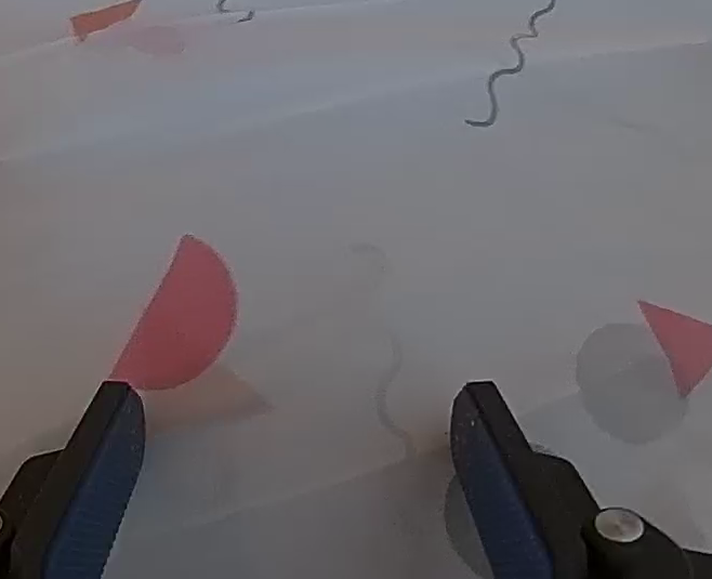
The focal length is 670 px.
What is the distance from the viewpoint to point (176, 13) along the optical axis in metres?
0.195

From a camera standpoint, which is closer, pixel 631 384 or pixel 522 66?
pixel 631 384

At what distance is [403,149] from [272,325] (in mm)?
61

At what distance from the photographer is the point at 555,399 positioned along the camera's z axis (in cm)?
13.7

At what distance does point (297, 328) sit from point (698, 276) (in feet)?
0.342

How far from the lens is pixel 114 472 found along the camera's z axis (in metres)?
0.100

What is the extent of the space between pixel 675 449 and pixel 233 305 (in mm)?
102

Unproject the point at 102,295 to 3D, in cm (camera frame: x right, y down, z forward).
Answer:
(-5.5, 0.2, 13.9)

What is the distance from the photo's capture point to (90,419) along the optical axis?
103mm

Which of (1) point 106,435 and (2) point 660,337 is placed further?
(2) point 660,337

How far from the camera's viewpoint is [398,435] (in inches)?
5.08

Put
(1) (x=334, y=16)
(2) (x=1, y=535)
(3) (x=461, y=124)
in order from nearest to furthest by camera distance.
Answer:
(2) (x=1, y=535) < (3) (x=461, y=124) < (1) (x=334, y=16)

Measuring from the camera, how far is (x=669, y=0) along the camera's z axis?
0.652 feet

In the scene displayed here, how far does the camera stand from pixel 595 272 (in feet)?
0.510

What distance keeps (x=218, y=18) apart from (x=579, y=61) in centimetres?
11.5

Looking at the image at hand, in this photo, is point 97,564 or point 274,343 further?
point 274,343

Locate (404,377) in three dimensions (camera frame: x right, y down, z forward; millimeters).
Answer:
(10, 18, 136)

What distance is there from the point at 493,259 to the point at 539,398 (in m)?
0.036

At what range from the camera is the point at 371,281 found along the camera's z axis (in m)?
0.148

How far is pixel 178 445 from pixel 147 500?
0.013 meters

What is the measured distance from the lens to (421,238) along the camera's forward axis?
15.5 cm

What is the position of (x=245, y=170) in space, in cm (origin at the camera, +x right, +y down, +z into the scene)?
(-2.7, -2.9, 16.1)

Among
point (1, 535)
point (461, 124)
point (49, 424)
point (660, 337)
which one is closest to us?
point (1, 535)
